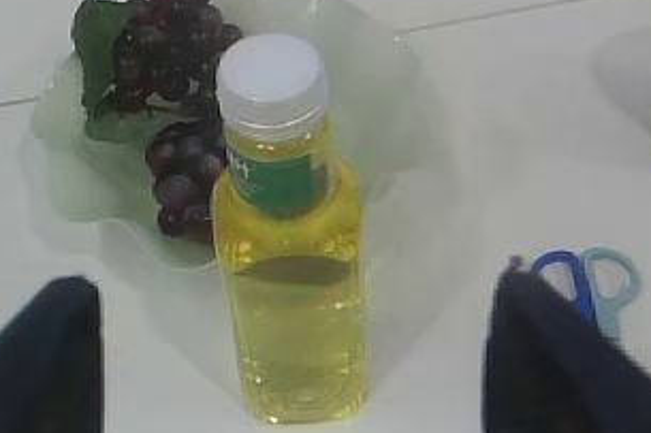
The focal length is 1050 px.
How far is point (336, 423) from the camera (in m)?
0.491
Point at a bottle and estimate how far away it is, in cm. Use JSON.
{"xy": [284, 201], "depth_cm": 39.7}
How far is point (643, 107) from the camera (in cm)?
62.4
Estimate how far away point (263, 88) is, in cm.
36.9
